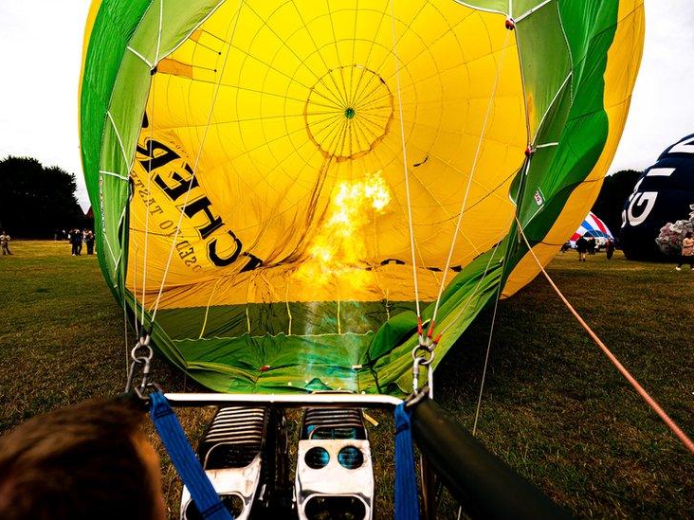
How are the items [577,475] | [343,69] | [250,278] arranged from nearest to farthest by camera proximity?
1. [577,475]
2. [343,69]
3. [250,278]

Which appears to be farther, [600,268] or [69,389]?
[600,268]

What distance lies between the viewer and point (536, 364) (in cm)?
320

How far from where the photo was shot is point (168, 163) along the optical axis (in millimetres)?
3248

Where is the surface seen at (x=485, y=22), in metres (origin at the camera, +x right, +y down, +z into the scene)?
(1.10, -1.91, 3.27)

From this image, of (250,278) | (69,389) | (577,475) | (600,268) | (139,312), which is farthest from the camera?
(600,268)

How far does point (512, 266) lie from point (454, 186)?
1.86 metres

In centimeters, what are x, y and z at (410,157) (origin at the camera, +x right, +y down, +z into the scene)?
(60, -100, 391)

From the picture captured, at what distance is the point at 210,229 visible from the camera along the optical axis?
369 centimetres

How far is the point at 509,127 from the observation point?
3572 millimetres

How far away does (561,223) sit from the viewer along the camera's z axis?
3006mm

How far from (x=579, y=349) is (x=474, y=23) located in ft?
9.41

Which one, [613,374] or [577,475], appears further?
[613,374]

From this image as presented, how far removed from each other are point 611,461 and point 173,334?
10.4ft

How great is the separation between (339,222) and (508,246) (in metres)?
2.32

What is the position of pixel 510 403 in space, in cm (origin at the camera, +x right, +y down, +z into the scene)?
(101, 89, 255)

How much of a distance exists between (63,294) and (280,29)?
5665 millimetres

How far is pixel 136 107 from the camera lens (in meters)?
2.26

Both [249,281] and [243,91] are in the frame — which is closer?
[243,91]

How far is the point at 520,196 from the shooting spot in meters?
2.15

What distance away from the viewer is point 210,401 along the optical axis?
37.4 inches

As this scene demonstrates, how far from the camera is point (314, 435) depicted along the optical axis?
1.45m

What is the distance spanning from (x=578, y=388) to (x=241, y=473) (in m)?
2.46
